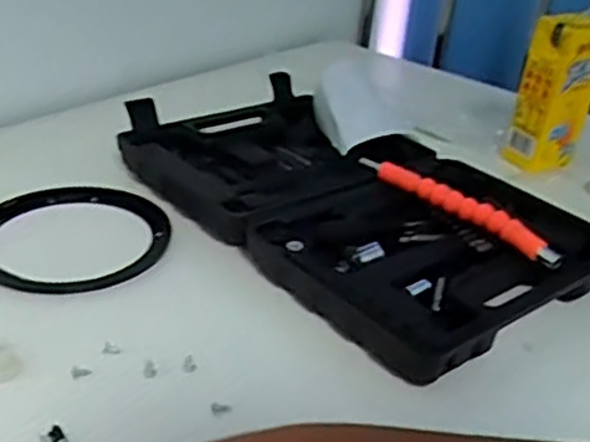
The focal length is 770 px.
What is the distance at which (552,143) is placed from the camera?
0.676 m

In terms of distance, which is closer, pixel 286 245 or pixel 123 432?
pixel 123 432

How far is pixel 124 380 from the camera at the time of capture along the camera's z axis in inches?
16.16

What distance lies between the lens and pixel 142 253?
514mm

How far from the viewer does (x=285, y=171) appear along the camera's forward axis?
0.629 meters

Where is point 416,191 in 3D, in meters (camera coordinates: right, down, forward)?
(0.087, -0.021, 0.554)

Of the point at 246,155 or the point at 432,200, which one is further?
the point at 246,155

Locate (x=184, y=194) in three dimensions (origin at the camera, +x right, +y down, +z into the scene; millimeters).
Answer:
(-79, -19, 549)

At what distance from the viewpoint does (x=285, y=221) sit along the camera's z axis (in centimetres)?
52.4

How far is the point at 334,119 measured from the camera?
2.218 ft

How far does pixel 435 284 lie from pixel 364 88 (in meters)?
0.301

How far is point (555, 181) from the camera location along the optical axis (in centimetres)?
69.4

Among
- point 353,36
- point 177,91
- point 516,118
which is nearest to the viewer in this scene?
point 516,118

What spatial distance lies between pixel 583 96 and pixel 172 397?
45.3cm

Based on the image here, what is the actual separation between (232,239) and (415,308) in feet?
0.444

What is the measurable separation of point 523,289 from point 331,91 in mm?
267

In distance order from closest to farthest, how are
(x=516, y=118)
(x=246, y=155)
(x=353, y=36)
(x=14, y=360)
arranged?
(x=14, y=360) < (x=246, y=155) < (x=516, y=118) < (x=353, y=36)

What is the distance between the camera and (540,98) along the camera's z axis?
66.5 cm

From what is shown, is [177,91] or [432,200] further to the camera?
[177,91]

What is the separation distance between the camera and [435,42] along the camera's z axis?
3.492 feet

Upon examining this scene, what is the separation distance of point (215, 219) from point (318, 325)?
0.113 meters

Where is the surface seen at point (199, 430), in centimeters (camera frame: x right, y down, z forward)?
(-4.7, 10.4, 38.2)

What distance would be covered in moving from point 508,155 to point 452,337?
0.327 m
